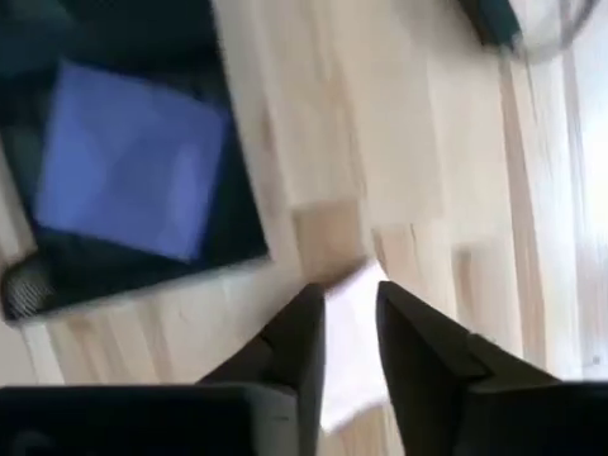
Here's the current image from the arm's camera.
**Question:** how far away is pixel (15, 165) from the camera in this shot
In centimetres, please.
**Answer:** 19.4

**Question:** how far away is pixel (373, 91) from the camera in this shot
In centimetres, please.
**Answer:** 22.2

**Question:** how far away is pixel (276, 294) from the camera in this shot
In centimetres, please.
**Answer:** 22.8

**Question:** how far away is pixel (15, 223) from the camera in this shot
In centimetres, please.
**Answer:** 19.9

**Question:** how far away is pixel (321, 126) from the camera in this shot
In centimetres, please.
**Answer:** 21.9

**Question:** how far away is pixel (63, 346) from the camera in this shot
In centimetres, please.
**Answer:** 21.1

